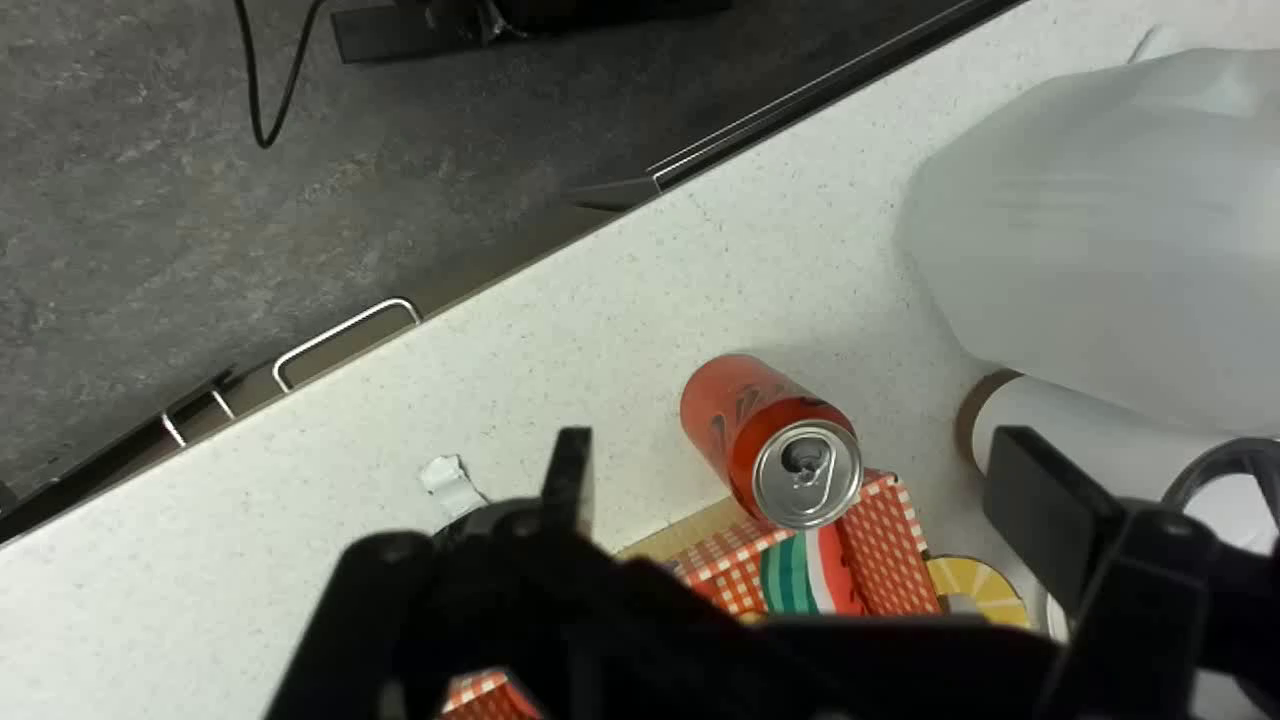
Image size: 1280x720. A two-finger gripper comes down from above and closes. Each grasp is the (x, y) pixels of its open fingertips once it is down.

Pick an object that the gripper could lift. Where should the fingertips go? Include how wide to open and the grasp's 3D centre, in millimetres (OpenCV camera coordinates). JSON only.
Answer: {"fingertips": [[721, 513], [838, 384]], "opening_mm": 87, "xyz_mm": [68, 44, 368]}

